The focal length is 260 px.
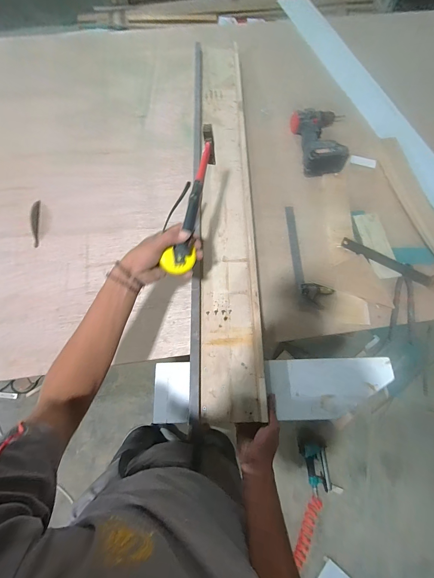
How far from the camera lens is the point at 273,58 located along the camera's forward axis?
977 mm

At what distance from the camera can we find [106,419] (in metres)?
1.45

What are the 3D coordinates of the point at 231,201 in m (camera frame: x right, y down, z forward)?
(0.039, -0.240, 0.711)

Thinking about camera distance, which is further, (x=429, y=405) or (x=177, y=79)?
(x=429, y=405)

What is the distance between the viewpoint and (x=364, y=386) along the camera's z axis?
0.56 m

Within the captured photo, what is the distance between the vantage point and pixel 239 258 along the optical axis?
653mm

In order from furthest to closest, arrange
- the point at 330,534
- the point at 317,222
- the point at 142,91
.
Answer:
the point at 330,534
the point at 142,91
the point at 317,222

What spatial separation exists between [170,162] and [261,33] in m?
0.72

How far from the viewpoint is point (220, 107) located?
0.86m

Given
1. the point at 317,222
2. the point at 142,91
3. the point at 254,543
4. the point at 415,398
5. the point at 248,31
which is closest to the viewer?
the point at 254,543

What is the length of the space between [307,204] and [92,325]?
706mm

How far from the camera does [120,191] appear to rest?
2.596ft

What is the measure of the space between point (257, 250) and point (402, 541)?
1.60 m

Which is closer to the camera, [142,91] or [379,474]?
[142,91]

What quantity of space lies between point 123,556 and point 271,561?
312 millimetres

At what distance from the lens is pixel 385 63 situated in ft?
4.54

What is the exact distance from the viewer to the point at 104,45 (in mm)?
972

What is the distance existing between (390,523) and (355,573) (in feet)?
0.91

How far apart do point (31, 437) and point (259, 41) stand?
1393 millimetres

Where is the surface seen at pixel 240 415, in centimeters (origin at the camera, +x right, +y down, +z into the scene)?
(4.7, 25.2, 51.6)

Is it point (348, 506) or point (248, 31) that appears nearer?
point (248, 31)

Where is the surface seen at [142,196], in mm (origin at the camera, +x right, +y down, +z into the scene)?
(-227, -283, 796)

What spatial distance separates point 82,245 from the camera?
0.75 meters
